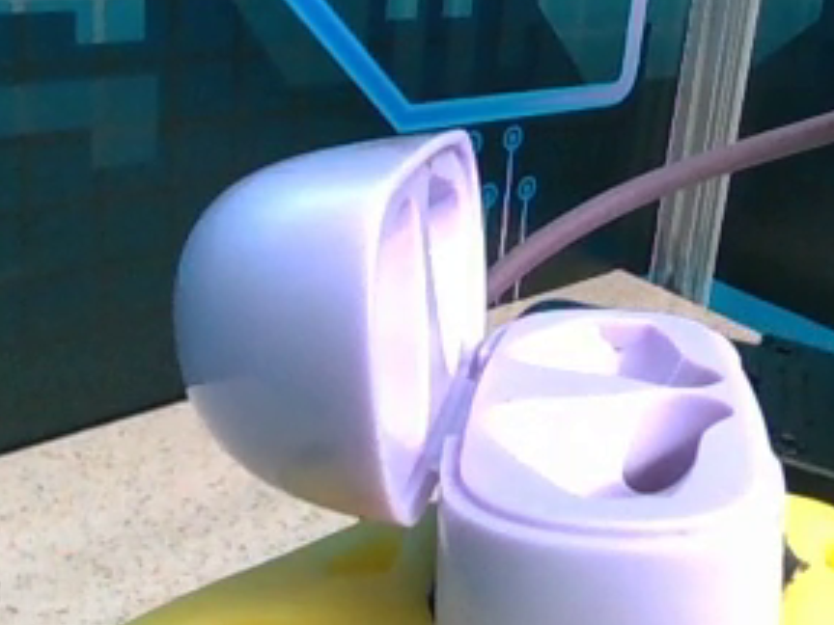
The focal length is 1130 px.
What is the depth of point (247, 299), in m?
0.07
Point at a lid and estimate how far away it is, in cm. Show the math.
Pixel: (334, 270)
Edge pixels: (321, 151), (343, 509)
Apparent span = √((343 - 321)² + (509 - 151)²) = 359 px
Physical span ≈ 2.5 cm
Depth = focal length × physical span / apparent span = 1130 × 2.5 / 359 = 7.9 cm
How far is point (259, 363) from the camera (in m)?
0.07
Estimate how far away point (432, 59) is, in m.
0.70
